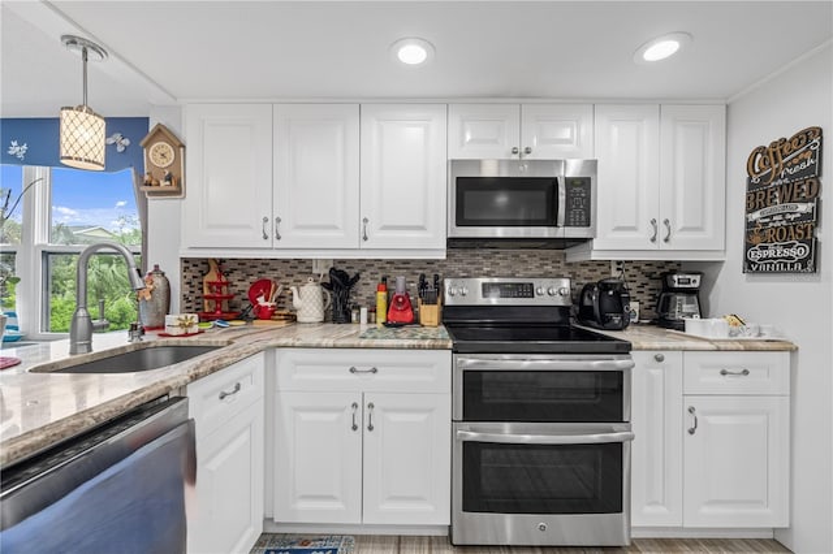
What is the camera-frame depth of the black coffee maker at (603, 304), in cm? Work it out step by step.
Opposite edges: (578, 304), (630, 304)
Actual size across the line of sight ~ 26.5 cm
Size in the image = 630 - 578 = 52 px
Focal length ~ 400 px
Distance from the camera = focal length * actual size / size in the image = 400 * 26.5 / 52 = 203.8 cm
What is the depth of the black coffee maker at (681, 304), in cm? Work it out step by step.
Opposite edges: (679, 271), (679, 330)
Actual size across the line of sight ~ 32.0 cm
Size in the image = 330 - 271 = 59 px
Distance from the camera = focal length * actual size / size in the image = 400 * 32.0 / 59 = 216.9 cm
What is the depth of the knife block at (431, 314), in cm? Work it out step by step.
Opposite edges: (437, 297), (437, 327)
Actual size across the line of sight ~ 15.8 cm
Size in the image = 327 - 297 = 30 px
Distance from the camera = focal length * actual size / size in the image = 400 * 15.8 / 30 = 210.7 cm
